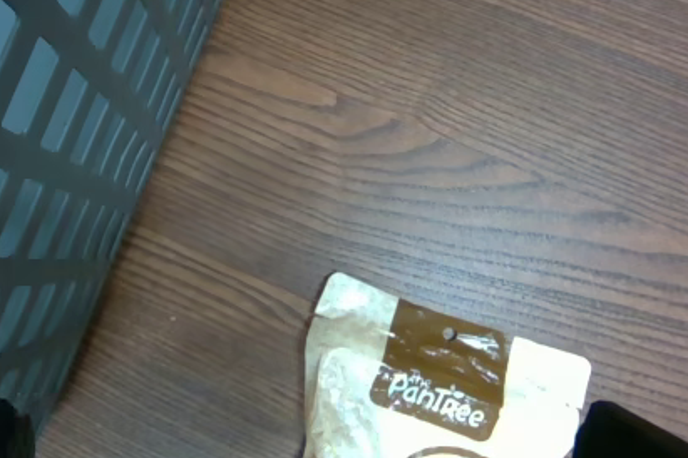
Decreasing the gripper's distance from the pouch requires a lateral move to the right.
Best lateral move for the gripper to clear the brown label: left.
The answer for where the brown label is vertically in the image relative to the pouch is up.
